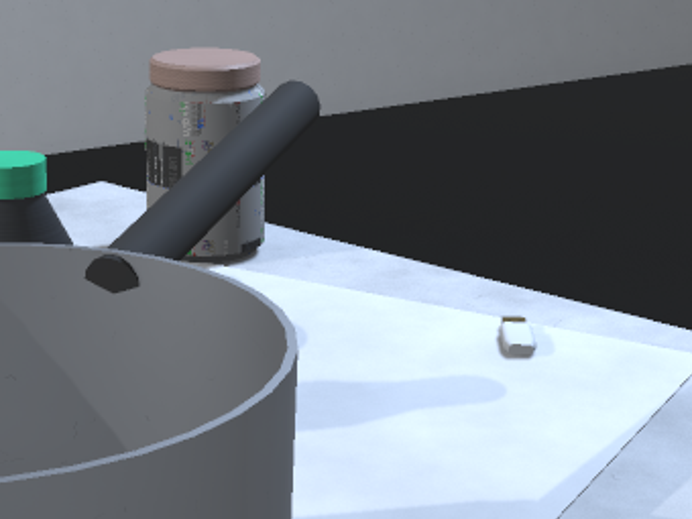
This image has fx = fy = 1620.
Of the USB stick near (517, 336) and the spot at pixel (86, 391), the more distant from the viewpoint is the USB stick near (517, 336).
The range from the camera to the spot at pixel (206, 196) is 60.4 cm.
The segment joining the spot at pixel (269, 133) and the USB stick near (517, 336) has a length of 20.5 cm.
